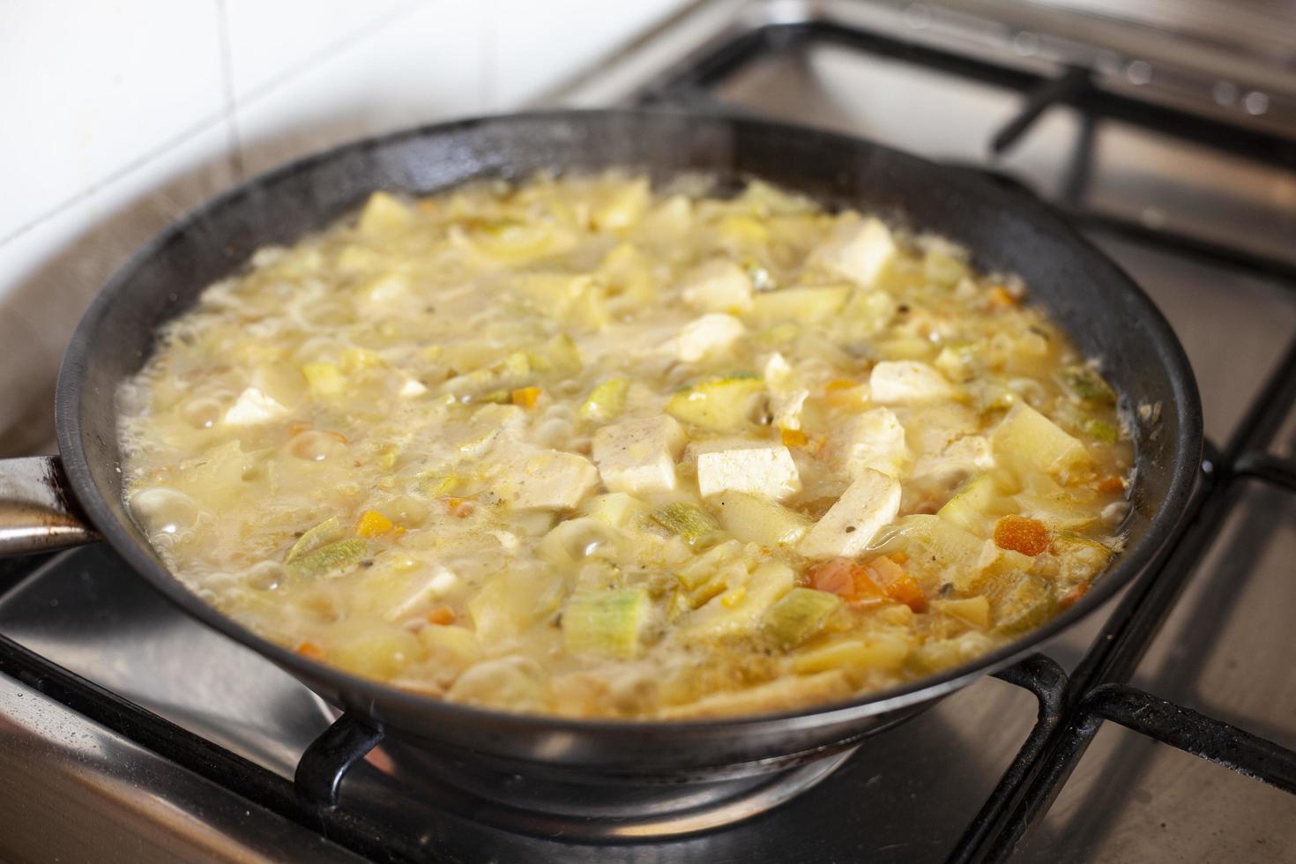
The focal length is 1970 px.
Say which is more distant from the camera: the carrot piece at (846,582) or the surface at (249,252).
The surface at (249,252).
How far away from the viewer does the white tofu chunk at (852,517) sit? Report lengths in cm.
47.1 cm.
The green zucchini piece at (717,402) is how far from the camera? Report lengths in cm.
51.2 cm.
From this vantage point, how far off is the potato chunk at (547,480)? Report lengths in cm.
48.0 cm.
Quick one: depth of the surface at (605,515)? Report lengths in cm.
47.1 cm.
Tell me the distance from the viewpoint to the surface at (228,486). Report lengths in cm.
48.1 cm.
